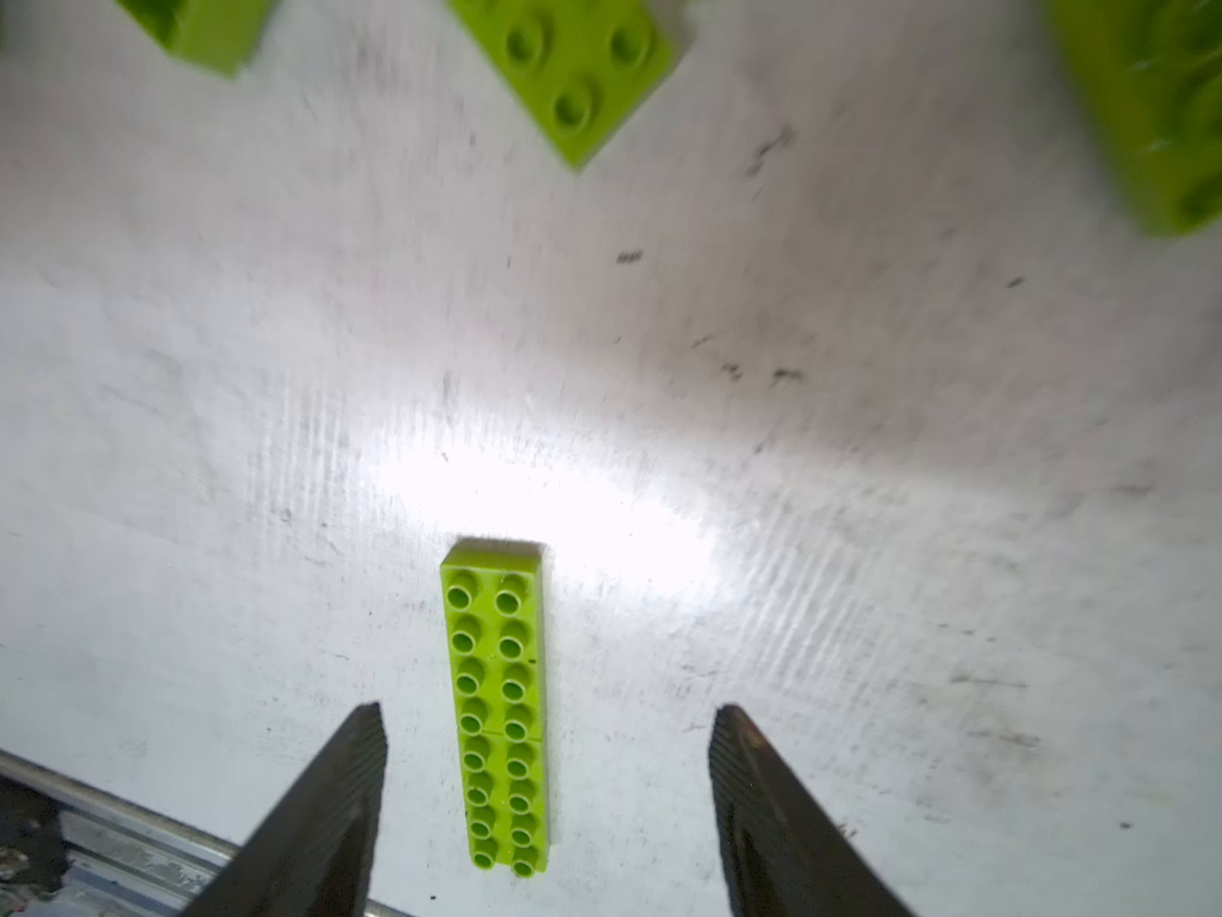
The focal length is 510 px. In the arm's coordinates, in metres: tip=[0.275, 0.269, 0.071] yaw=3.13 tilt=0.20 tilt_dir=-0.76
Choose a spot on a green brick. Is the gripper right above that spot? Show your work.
Green brick: at (1129, 49)
Going straight down, the gripper lands at: (585, 550)
Error right in the picture: about 0.101 m
Error up in the picture: about 0.113 m
Picture right, in the arm's axes = (cos(yaw), sin(yaw)) = (cos(3.13), sin(3.13)) = (-1.000, 0.012)
Picture up, in the arm's axes = (-sin(yaw), cos(yaw)) = (-0.012, -1.000)
Move = error right * picture right + error up * picture up = 0.101 * (-1.000, 0.012) + 0.113 * (-0.012, -1.000) = (-0.102, -0.112) m
Goal = tip + move = (0.275, 0.269) + (-0.102, -0.112) = (0.173, 0.157) m
Distance to move = sqrt((-0.102)^2 + (-0.112)^2) = 0.151 m
Lined up (within 0.02 m)? 0.151 >= 0.02, so no
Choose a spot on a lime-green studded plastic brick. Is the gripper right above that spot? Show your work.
Lime-green studded plastic brick: at (493, 581)
Going straight down, the gripper lands at: (585, 550)
Error right in the picture: about -0.027 m
Error up in the picture: about -0.008 m
Picture right, in the arm's axes = (cos(yaw), sin(yaw)) = (cos(3.13), sin(3.13)) = (-1.000, 0.012)
Picture up, in the arm's axes = (-sin(yaw), cos(yaw)) = (-0.012, -1.000)
Move = error right * picture right + error up * picture up = -0.027 * (-1.000, 0.012) + (-0.008) * (-0.012, -1.000) = (0.027, 0.008) m
Goal = tip + move = (0.275, 0.269) + (0.027, 0.008) = (0.302, 0.277) m
Distance to move = sqrt(0.027^2 + 0.008^2) = 0.028 m
Lined up (within 0.02 m)? 0.028 >= 0.02, so no
